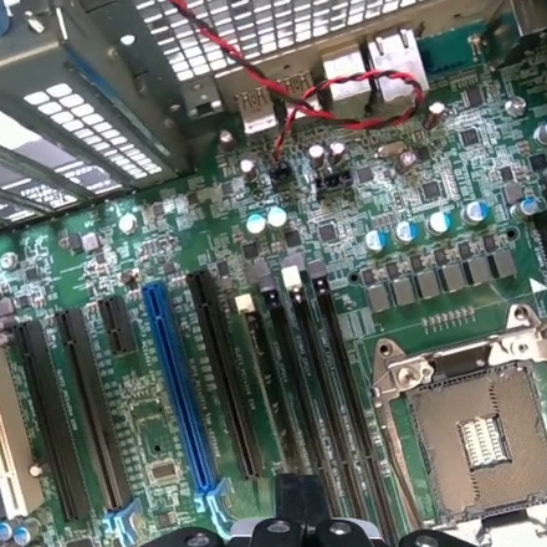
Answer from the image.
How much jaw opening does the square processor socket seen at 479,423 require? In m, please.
Close to 0.049 m.

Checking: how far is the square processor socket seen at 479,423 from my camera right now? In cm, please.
About 20.1 cm.

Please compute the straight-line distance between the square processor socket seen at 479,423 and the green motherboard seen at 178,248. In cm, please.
About 14.7 cm, straight-line.

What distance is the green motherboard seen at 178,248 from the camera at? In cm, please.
The green motherboard seen at 178,248 sits about 21.6 cm away.

